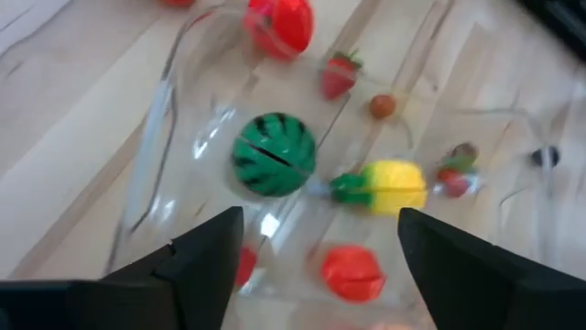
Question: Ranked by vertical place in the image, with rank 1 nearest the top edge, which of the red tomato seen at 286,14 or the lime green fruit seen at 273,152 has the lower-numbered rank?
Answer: The red tomato.

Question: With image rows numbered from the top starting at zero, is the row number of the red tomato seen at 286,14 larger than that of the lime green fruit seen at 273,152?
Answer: No.

